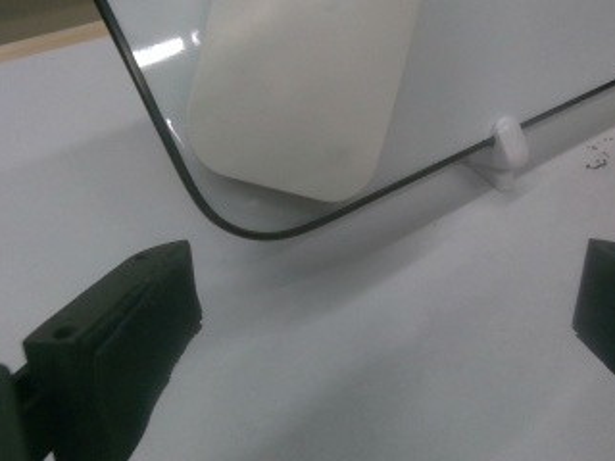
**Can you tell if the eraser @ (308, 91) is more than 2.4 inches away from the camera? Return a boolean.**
True

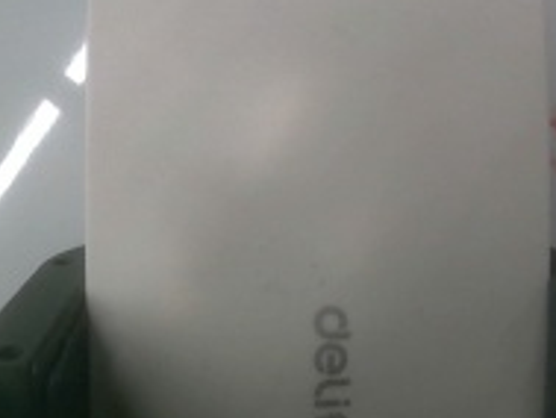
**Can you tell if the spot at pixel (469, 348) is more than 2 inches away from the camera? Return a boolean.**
True

